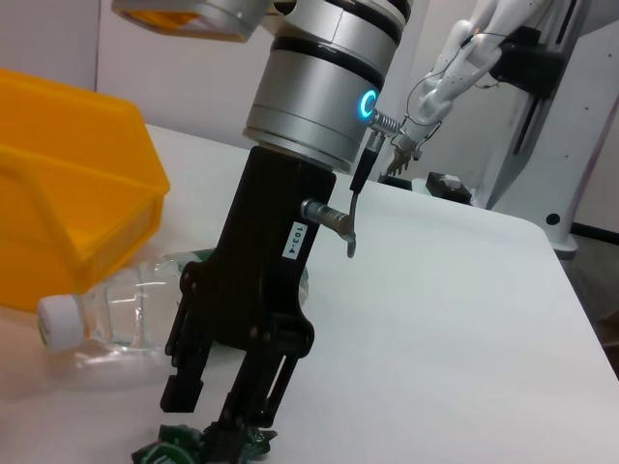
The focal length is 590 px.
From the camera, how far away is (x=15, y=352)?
36.6 centimetres

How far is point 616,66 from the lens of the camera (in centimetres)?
193.4

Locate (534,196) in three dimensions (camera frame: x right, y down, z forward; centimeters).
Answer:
(83.7, -13.8, 215.0)

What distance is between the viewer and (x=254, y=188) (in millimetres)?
263

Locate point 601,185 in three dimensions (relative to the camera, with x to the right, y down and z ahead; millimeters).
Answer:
(1362, -228, 2723)

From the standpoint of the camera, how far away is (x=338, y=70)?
0.839 ft

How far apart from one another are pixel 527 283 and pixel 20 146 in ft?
1.588

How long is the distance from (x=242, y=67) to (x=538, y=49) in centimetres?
147.8

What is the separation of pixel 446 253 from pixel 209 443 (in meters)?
0.397

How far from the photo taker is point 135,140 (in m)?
0.462

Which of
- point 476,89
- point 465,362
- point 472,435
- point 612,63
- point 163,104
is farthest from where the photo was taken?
point 476,89

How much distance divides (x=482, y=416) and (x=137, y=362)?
0.760 feet

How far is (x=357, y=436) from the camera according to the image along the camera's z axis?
1.184 ft

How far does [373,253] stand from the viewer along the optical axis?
1.920ft

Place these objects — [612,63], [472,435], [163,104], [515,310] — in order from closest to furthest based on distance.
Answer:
[472,435] → [515,310] → [163,104] → [612,63]

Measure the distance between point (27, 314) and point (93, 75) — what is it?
1.660 feet

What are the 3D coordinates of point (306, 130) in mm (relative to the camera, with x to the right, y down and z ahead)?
(1, -45, 256)

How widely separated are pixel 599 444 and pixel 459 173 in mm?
2388

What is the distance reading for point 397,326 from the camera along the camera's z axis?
0.478m

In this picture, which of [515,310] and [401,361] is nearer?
[401,361]

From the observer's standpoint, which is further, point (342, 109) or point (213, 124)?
point (213, 124)

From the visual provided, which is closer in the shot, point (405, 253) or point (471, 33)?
point (405, 253)

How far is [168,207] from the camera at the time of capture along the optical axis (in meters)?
0.584
